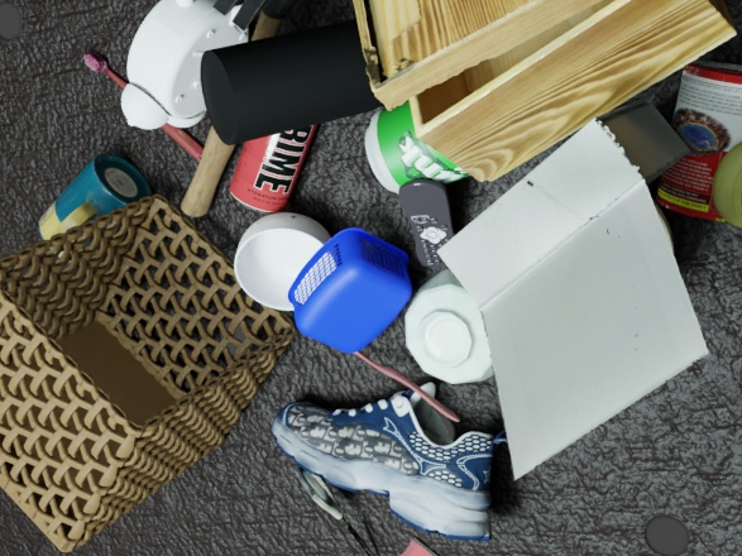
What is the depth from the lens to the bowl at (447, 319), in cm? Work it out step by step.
Edges: (449, 269), (450, 384)
Physical size across the view ≈ 11.1 cm
Apparent size = sqrt((450 - 449)^2 + (384 - 269)^2) = 115 px
Focal length ≈ 1160 px
Depth = focal length * physical size / apparent size = 1160 * 11.1 / 115 = 112.0 cm
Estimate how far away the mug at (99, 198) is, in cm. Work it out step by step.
Edges: (38, 229), (148, 180)
Physical size across the view ≈ 13.1 cm
Apparent size = sqrt((148 - 38)^2 + (229 - 180)^2) = 120 px
Depth = focal length * physical size / apparent size = 1160 * 13.1 / 120 = 126.6 cm
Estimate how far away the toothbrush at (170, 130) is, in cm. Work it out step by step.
Edges: (85, 53), (201, 156)
Physical size across the view ≈ 16.8 cm
Apparent size = sqrt((201 - 85)^2 + (156 - 53)^2) = 155 px
Depth = focal length * physical size / apparent size = 1160 * 16.8 / 155 = 125.7 cm
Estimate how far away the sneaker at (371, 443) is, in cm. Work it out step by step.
Edges: (271, 427), (490, 465)
Physical size across the view ≈ 22.7 cm
Apparent size = sqrt((490 - 271)^2 + (465 - 427)^2) = 222 px
Depth = focal length * physical size / apparent size = 1160 * 22.7 / 222 = 118.6 cm
